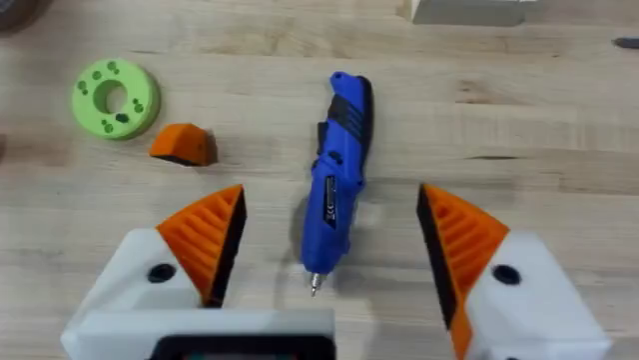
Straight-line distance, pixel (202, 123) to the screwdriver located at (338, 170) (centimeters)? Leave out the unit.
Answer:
16.7
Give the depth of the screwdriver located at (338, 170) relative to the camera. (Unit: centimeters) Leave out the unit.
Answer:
35.4
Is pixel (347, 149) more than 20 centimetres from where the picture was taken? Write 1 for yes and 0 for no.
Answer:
1
